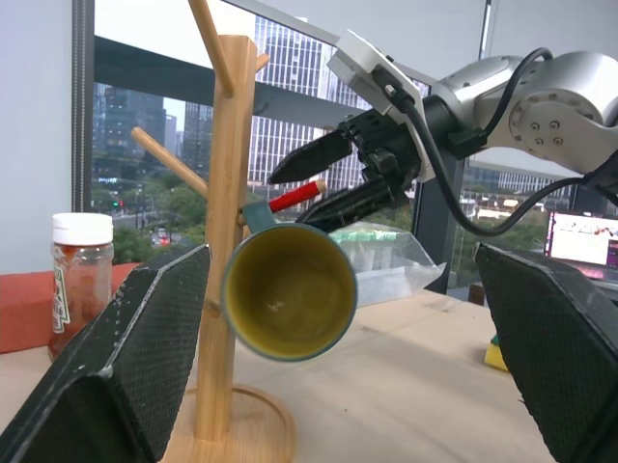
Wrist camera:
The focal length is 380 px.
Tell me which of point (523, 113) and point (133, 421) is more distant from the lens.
Point (523, 113)
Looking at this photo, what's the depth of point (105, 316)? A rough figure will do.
6 centimetres
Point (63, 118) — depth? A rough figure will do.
77 centimetres
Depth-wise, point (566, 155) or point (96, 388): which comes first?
Point (96, 388)
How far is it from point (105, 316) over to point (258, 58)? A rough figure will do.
23 centimetres
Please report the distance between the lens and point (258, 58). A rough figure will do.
25 centimetres
